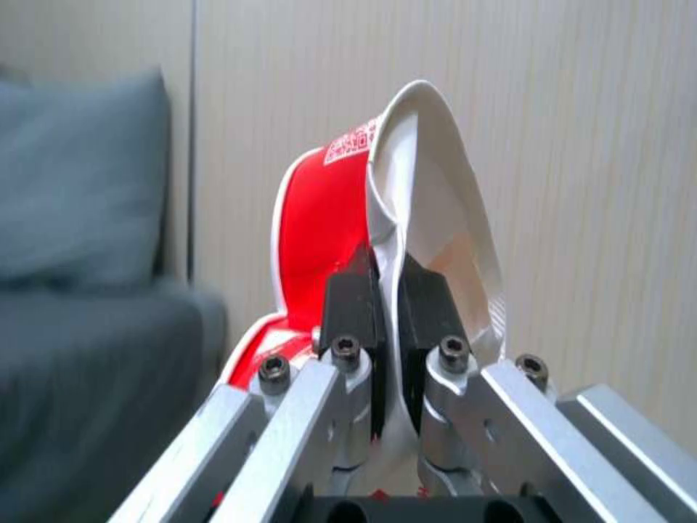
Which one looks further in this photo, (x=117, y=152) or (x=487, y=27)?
(x=117, y=152)

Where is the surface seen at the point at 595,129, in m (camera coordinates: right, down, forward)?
(0.386, -0.156, 0.552)

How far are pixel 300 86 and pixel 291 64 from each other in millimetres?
42

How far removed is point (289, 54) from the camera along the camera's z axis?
75.1 centimetres

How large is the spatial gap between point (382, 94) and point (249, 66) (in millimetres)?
323

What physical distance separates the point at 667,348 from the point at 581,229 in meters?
0.182

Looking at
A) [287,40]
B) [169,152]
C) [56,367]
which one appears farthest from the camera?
[169,152]

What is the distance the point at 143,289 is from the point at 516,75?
2.736 feet

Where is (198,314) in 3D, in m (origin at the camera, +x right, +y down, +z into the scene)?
(-0.340, 0.088, 0.797)

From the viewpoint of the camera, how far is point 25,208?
0.762m

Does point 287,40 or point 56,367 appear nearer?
point 56,367

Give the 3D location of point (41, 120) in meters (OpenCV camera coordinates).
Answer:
(-0.722, -0.248, 0.828)

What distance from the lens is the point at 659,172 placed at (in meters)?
0.526

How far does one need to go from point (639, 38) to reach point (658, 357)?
0.364 meters

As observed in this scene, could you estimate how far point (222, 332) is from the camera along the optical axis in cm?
85.8

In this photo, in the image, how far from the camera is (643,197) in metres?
0.537

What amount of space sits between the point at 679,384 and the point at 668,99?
323 mm

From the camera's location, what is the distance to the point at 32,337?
0.576 metres

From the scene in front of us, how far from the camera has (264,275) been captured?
842 millimetres

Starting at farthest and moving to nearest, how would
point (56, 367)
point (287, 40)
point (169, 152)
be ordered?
1. point (169, 152)
2. point (287, 40)
3. point (56, 367)

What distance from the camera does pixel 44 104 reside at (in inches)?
33.20

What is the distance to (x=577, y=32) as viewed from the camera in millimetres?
547

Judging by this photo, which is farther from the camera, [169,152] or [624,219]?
[169,152]
